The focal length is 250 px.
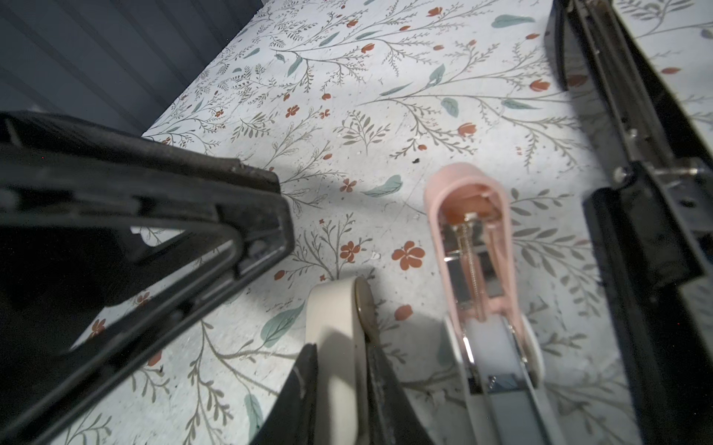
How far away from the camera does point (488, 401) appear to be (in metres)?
0.09

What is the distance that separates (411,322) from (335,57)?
28.1 cm

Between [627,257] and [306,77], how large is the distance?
0.979 ft

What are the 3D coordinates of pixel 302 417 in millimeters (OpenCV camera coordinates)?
(-10, 48, 63)

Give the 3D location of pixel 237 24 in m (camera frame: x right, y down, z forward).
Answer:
(-0.224, -0.381, 0.532)

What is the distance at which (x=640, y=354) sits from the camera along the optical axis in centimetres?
8.7

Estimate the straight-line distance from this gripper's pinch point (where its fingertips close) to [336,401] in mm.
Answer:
13

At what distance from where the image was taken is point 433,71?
8.43 inches

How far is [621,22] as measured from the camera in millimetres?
134

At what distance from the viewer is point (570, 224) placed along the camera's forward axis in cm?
12.0

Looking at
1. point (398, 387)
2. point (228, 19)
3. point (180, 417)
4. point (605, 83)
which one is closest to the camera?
point (398, 387)

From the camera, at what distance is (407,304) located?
0.423 ft

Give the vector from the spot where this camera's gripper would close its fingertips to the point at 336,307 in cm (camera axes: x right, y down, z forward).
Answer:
(-0.2, -1.4, 1.3)

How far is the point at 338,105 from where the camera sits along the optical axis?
240mm

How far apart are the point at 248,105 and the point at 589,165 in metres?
0.32

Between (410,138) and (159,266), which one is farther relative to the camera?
(410,138)

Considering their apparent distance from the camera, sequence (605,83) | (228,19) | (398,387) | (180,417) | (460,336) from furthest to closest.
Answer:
(228,19) > (180,417) > (605,83) > (460,336) > (398,387)

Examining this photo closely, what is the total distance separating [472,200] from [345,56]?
266mm

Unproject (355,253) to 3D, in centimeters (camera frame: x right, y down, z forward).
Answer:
(0.7, 2.2, 15.5)

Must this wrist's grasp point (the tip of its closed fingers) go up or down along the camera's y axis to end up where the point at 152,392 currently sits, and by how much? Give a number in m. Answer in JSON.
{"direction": "down", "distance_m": 0.054}

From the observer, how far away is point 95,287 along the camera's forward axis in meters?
0.10

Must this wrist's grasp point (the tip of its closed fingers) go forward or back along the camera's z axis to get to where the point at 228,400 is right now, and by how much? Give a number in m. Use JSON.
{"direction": "forward", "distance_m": 0.043}

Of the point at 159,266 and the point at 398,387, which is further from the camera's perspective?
the point at 159,266

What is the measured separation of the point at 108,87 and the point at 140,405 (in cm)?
45.0

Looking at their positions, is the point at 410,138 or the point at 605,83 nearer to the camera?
the point at 605,83

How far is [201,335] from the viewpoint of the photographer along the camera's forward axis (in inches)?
6.53

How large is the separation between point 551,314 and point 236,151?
27.7cm
